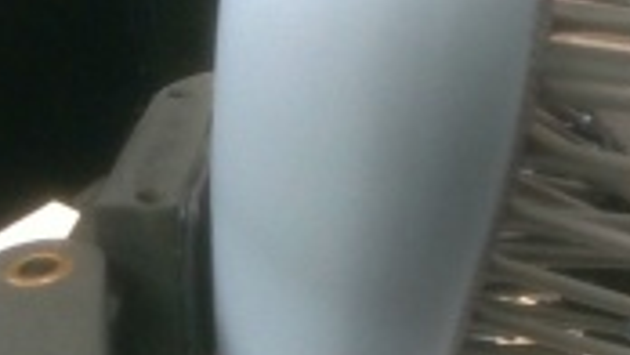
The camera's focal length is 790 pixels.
### how far apart the spot at pixel (146,222) and the point at pixel (367,114)
3.0 cm.

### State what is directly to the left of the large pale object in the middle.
A grey mechanical part with small holes in it is next to the pale object on its left.

### How far does the spot at pixel (269,121) lie from the point of view of this shot?
6.2 cm.

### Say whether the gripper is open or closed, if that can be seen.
It can't be told for sure, because only a grey mechanical part on the left is clearly visible and no opposing jaw can be made out.

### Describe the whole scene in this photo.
A smooth, pale bluish-white object with curved sides fills the middle of this blurry close-up. To its left is a grey mechanical part with small holes and a brass-coloured ring, against a dark background. To its right are many greyish strands or bristle-like pieces.

### So how much further back is the spot at pixel (150,164) than the point at pixel (367,114), then?
2.8 cm.

